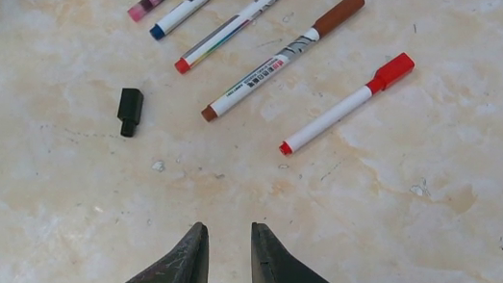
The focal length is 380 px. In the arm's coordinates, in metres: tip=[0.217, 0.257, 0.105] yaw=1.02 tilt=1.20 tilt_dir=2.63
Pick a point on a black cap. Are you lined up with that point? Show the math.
Black cap: at (129, 111)
Spot straight below the gripper: (247, 262)
Error right in the image ≈ -0.078 m
Error up in the image ≈ 0.101 m
Image right, in the arm's axes = (cos(yaw), sin(yaw)) = (cos(1.02), sin(1.02)) = (0.523, 0.852)
Image up, in the arm's axes = (-sin(yaw), cos(yaw)) = (-0.852, 0.523)
Move = error right * image right + error up * image up = -0.078 * (0.523, 0.852) + 0.101 * (-0.852, 0.523) = (-0.127, -0.014) m
New position = tip + move = (0.217, 0.257) + (-0.127, -0.014) = (0.090, 0.243) m
Distance to move = sqrt((-0.127)^2 + (-0.014)^2) = 0.128 m
Lined up (within 0.02 m)? 0.128 >= 0.02, so no
